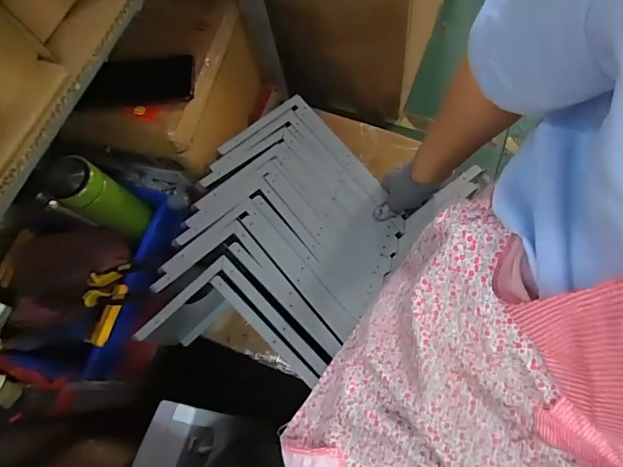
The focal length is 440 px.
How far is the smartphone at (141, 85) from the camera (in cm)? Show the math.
Edge pixels: (78, 101), (194, 90)
Real size across the line of sight: about 15.8 cm
Size in the image = sqrt((194 - 78)^2 + (101 - 90)^2) = 117 px
Depth = focal length * real size / size in the image = 440 * 15.8 / 117 = 59.4 cm
